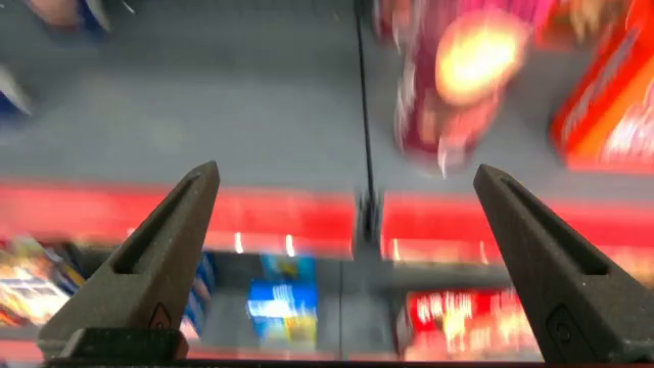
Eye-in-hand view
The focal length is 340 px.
Q1. Does point (342, 229) lie farther from the camera than point (464, 327)? True or false?
A1. false

Q2. Say the depth of point (311, 312). A rough figure will do.
A2. Its depth is about 454mm.

Q3. What depth does the camera see point (267, 245) at? A rough figure will do.
A3. It's about 238mm away.

Q4. How far is point (243, 24) from where the picture was taken? A rough figure will do.
A4. Approximately 402mm.

Q5. Is point (653, 52) nearer to the point the photo was taken from than point (281, 289)? True or false?
A5. true

